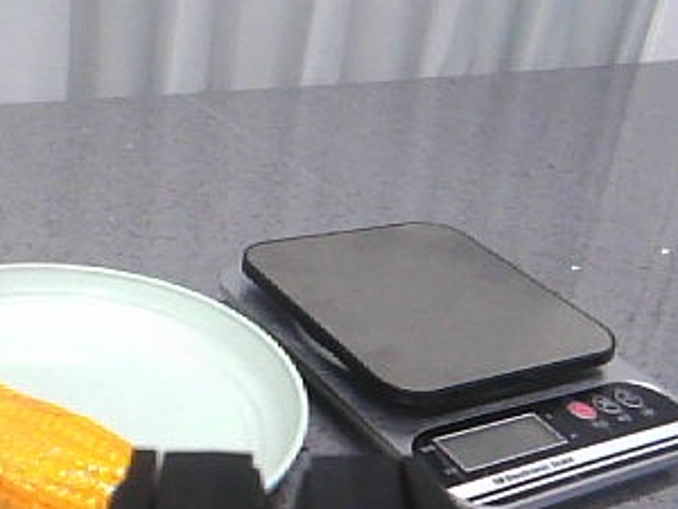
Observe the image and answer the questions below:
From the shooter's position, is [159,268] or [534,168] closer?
[159,268]

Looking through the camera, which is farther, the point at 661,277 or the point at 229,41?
the point at 229,41

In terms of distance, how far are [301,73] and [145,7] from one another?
0.518 feet

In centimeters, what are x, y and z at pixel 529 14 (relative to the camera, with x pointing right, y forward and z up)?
(17.5, 103.3, 22.0)

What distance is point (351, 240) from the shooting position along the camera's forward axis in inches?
22.54

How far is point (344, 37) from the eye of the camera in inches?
35.79

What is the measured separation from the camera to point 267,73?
88.9cm

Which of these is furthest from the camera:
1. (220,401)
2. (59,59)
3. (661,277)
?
(59,59)

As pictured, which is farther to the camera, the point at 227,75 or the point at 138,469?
the point at 227,75

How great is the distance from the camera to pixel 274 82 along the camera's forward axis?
0.895 metres

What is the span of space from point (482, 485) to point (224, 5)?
52.9cm

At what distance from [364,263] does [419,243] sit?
4.1cm

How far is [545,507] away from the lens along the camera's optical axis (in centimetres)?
43.8

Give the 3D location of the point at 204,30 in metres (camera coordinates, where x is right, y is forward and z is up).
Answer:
(-0.102, 0.842, 0.170)

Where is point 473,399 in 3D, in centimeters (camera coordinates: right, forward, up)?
(5.6, 46.4, -6.0)

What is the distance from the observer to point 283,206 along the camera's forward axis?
0.682 metres

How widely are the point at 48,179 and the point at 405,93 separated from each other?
0.366 meters

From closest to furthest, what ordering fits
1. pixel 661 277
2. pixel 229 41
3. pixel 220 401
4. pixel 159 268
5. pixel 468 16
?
1. pixel 220 401
2. pixel 159 268
3. pixel 661 277
4. pixel 229 41
5. pixel 468 16

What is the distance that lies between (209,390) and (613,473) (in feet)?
0.558

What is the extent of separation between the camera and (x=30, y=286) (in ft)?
1.649

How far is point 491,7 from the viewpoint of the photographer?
100.3 centimetres

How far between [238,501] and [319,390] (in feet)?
1.247

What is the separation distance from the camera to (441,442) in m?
0.439
